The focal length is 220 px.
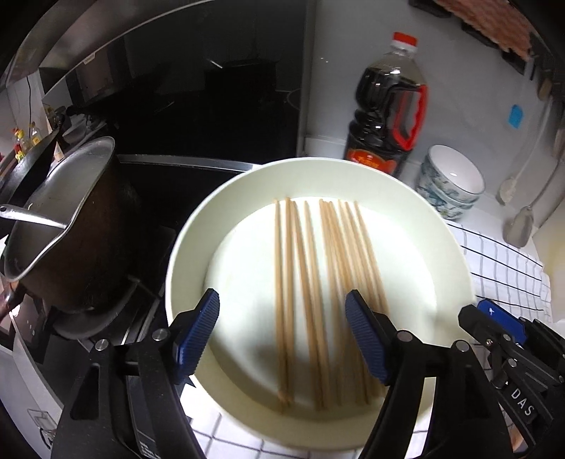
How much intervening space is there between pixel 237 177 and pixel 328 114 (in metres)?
0.229

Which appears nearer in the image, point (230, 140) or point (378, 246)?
point (378, 246)

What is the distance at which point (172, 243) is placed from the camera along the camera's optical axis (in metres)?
0.269

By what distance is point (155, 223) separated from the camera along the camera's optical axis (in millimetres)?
291

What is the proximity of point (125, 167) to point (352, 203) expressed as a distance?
49.7cm

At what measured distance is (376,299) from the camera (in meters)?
0.209

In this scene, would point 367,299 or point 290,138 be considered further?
point 290,138

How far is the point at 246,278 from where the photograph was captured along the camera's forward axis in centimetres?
22.1

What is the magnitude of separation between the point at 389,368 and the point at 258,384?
0.465ft

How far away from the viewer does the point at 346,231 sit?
0.846ft

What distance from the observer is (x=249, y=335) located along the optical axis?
0.186m

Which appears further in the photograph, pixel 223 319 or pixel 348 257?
pixel 348 257

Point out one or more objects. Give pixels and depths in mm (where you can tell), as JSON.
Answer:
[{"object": "white plate", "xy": [456, 254], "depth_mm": 183}, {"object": "dark sauce bottle", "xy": [385, 117], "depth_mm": 224}, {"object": "checked cloth", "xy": [505, 268]}, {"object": "pot", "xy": [71, 226]}]

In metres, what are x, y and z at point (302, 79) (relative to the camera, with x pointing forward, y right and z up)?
(0.230, 0.026, 0.205)

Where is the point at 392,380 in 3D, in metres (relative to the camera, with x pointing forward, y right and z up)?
(0.054, 0.037, -0.049)

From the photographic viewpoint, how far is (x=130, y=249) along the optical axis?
0.179 metres

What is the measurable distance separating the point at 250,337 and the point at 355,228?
0.577ft

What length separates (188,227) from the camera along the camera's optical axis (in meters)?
0.185
